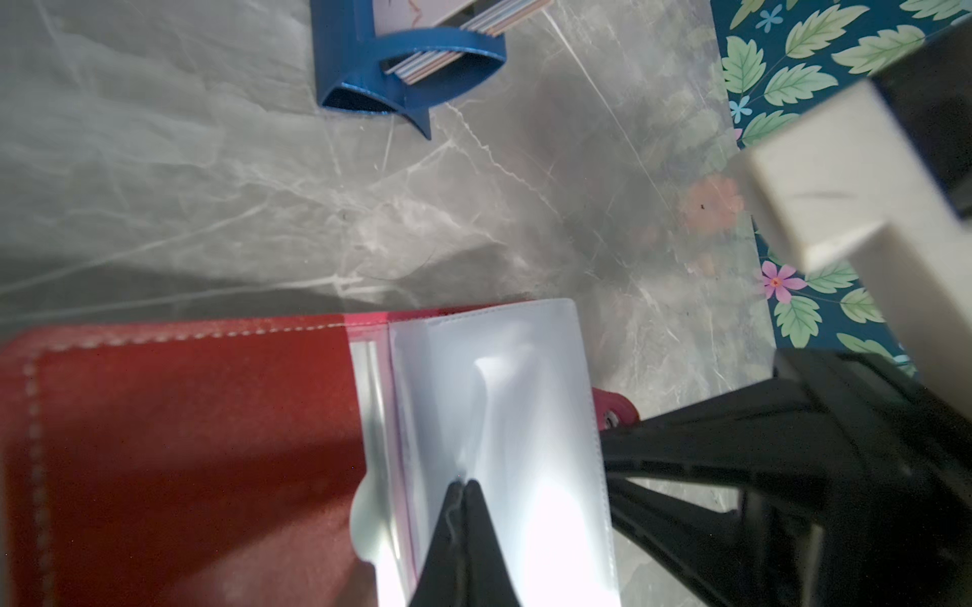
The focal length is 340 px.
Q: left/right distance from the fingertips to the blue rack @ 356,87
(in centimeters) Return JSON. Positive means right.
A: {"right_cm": -3.6}
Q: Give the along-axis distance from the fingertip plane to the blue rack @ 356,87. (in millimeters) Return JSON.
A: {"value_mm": 58}
